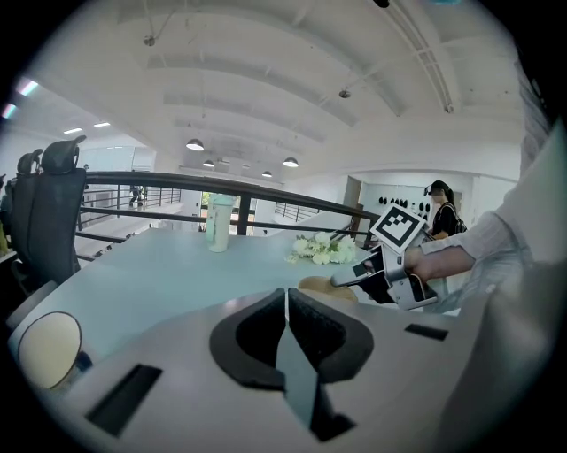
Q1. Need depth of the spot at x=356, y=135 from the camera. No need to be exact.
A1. 127 inches, roughly.

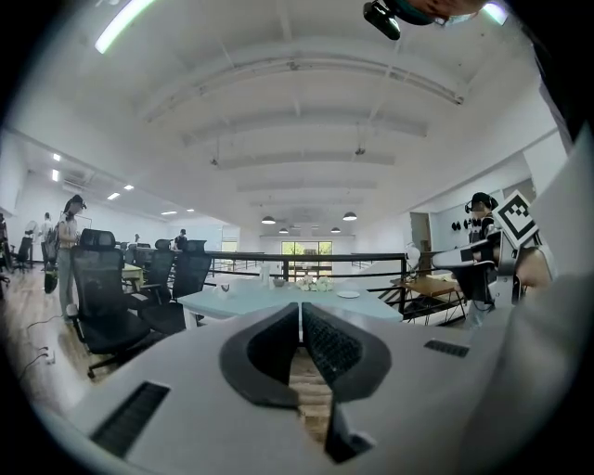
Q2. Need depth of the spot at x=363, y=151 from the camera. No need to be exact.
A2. 90 inches, roughly.

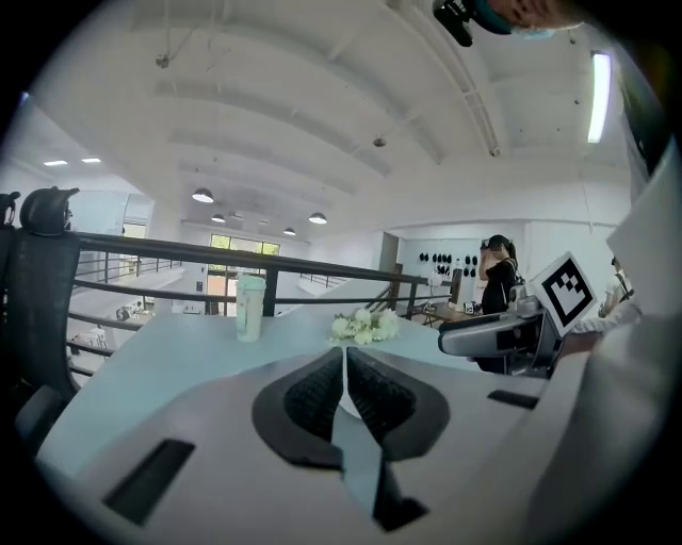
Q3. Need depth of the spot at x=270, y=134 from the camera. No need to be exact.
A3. 106 inches, roughly.

